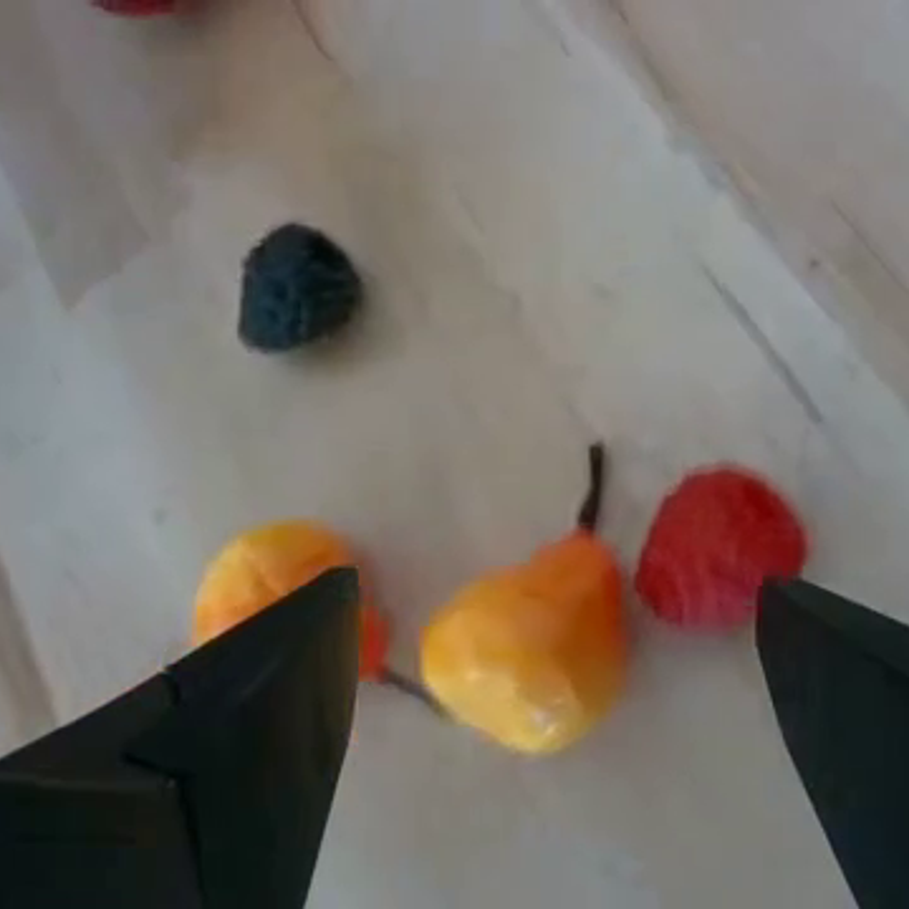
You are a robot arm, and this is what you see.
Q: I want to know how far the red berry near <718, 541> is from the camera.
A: 12 cm
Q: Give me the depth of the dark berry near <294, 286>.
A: 15 cm
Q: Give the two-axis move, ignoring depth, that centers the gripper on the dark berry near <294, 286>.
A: 5 cm to the left and 3 cm up
